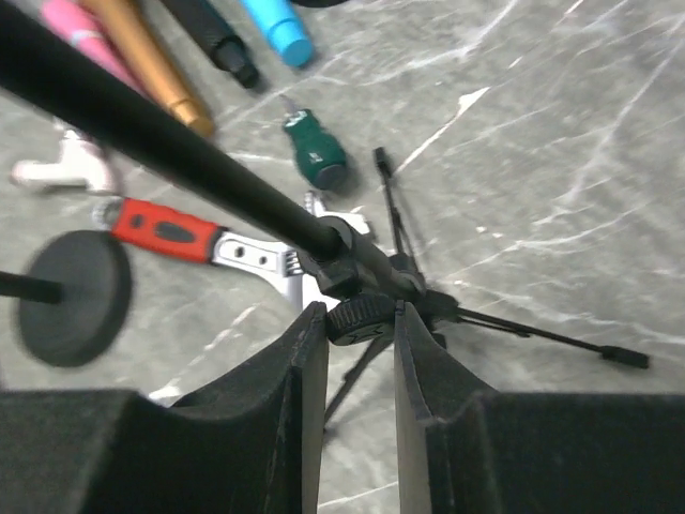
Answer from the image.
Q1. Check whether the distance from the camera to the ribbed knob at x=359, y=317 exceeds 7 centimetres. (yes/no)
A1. yes

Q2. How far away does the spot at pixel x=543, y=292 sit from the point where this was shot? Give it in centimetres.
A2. Depth: 25.7 centimetres.

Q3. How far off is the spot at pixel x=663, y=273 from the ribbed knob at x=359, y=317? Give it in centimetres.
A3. It comes to 19.9 centimetres.

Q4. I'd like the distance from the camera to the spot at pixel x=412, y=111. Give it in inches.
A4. The camera is 12.5 inches from the spot at pixel x=412, y=111.

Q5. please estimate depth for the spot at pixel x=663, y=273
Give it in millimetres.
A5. Around 235 millimetres.

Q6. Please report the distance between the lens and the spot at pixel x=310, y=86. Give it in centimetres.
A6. Its depth is about 35.8 centimetres.

